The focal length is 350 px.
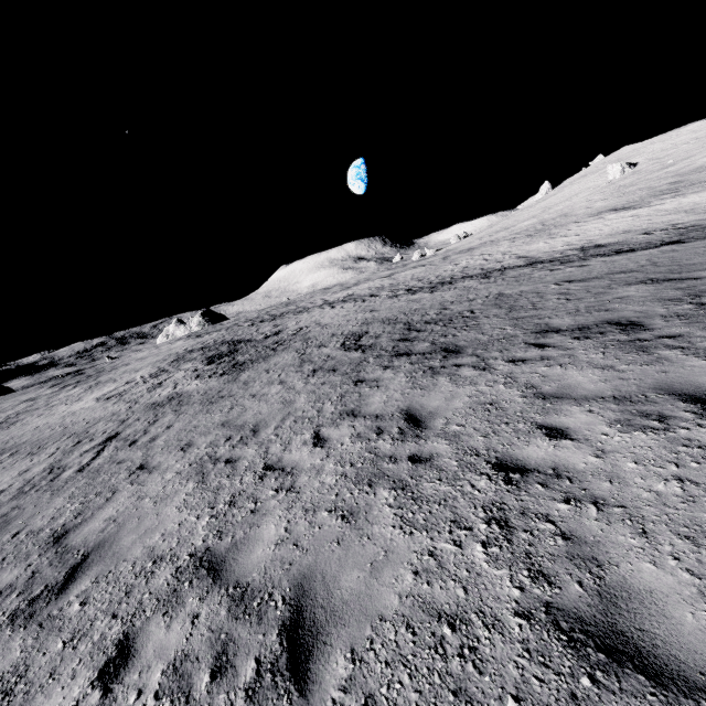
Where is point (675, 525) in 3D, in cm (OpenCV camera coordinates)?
(293, 157, 320)

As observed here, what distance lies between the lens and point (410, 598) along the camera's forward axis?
10.7 ft

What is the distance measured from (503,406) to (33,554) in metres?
8.51

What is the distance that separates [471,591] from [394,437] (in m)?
3.23

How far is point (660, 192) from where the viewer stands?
33.2 meters

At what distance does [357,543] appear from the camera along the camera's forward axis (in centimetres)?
412

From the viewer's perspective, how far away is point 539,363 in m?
7.59

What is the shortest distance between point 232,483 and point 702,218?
28.3 metres

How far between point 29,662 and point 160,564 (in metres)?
1.41

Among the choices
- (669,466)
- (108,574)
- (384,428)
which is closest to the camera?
(669,466)

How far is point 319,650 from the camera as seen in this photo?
3057mm

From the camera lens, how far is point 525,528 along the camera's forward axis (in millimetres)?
3637

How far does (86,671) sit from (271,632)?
1.98 metres

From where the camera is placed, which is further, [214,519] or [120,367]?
[120,367]

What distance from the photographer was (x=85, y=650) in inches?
149

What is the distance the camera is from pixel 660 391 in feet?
17.4

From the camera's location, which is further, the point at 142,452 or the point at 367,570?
the point at 142,452

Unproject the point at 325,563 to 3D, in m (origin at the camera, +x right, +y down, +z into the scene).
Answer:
(-0.30, 2.37, 3.98)

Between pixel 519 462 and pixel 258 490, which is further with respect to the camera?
pixel 258 490

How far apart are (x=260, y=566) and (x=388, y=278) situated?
5147 cm

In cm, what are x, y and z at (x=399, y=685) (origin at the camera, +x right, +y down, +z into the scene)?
(35, 248, 263)

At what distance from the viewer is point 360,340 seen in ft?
52.0

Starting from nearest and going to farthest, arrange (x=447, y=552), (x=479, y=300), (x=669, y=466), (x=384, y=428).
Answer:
(x=447, y=552) < (x=669, y=466) < (x=384, y=428) < (x=479, y=300)
